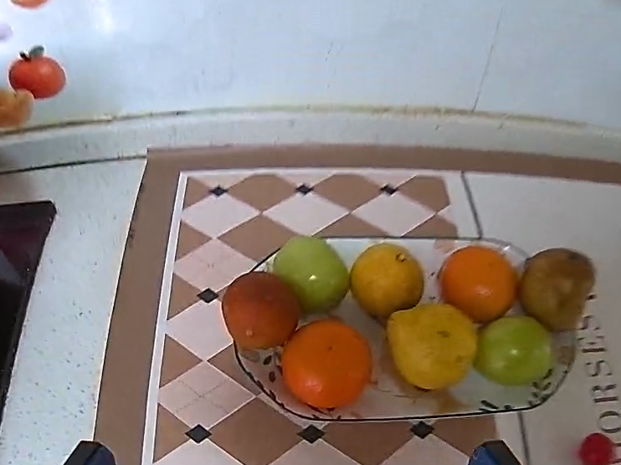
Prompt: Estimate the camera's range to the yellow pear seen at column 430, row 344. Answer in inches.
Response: ~13.3 inches

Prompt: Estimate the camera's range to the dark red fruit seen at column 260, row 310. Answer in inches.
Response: ~13.5 inches

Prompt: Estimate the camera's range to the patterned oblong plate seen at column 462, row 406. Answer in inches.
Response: ~14.0 inches

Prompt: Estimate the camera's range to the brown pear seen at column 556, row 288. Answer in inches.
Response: ~13.4 inches

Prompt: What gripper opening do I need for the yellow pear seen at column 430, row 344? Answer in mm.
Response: ~63 millimetres

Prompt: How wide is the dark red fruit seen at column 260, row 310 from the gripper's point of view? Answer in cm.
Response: ~5.2 centimetres

